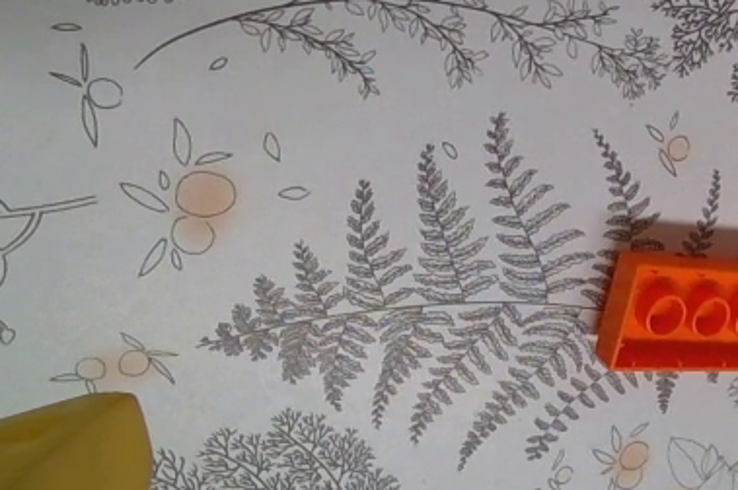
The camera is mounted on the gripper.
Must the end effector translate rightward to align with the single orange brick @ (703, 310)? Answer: Yes.
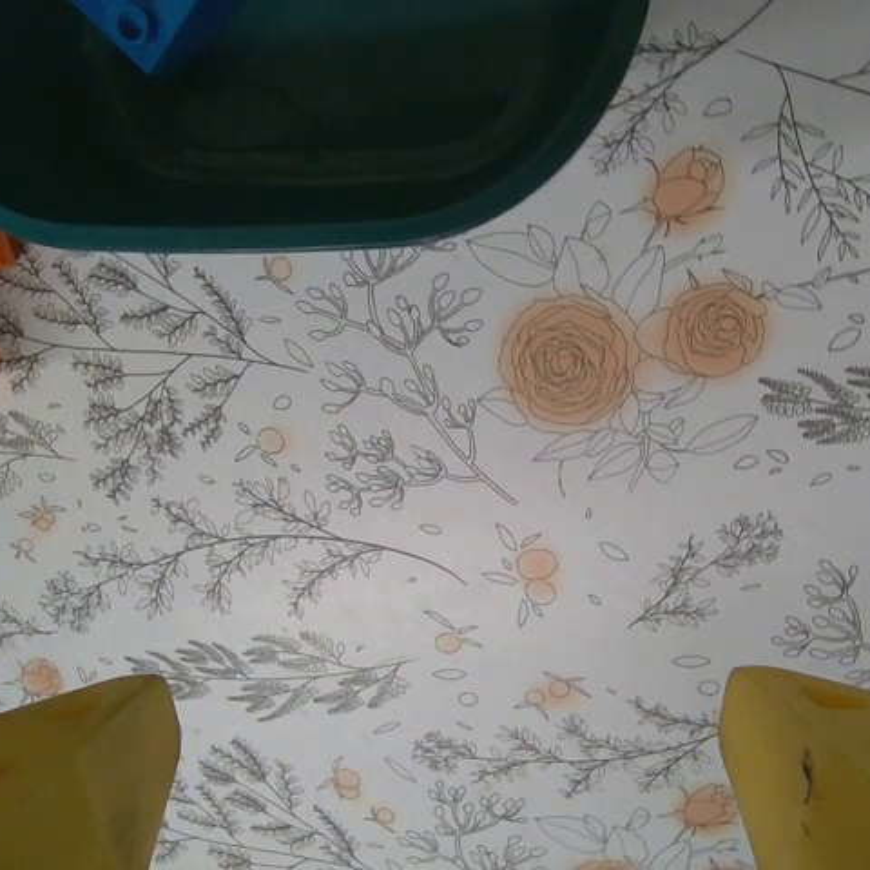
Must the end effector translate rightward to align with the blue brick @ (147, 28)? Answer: No.
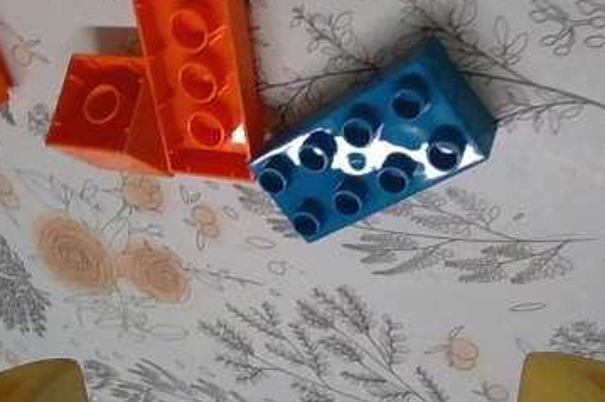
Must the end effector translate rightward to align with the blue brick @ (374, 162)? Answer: Yes.
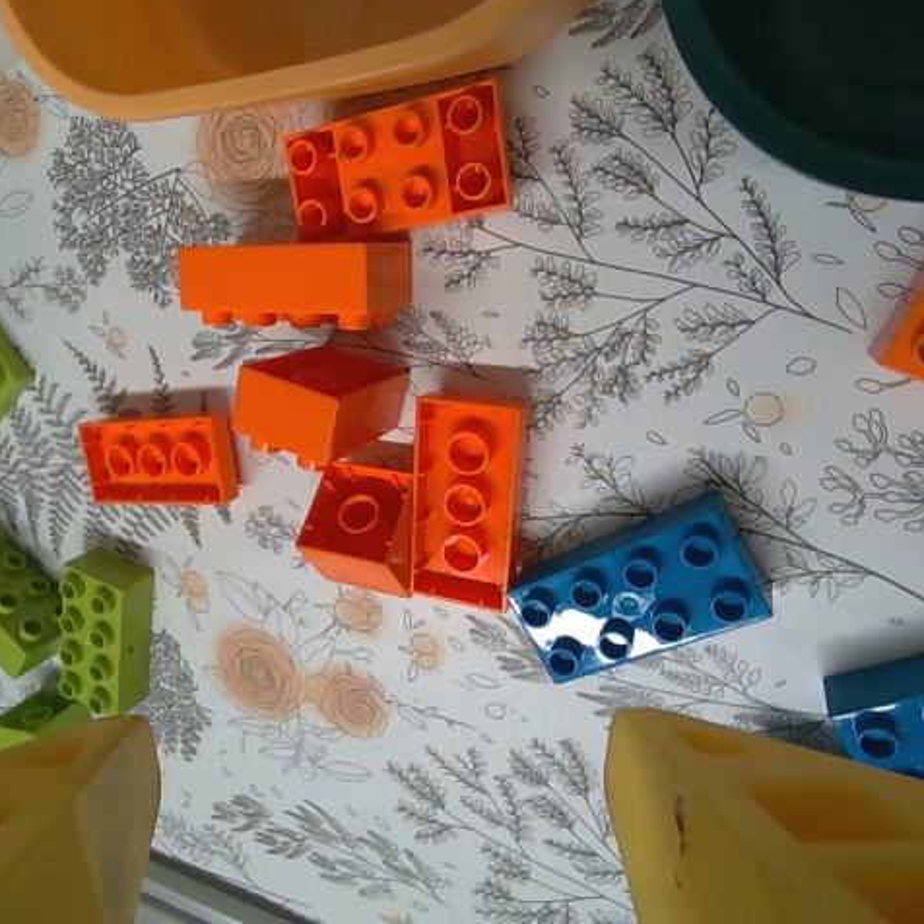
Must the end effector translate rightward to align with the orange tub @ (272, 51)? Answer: No.
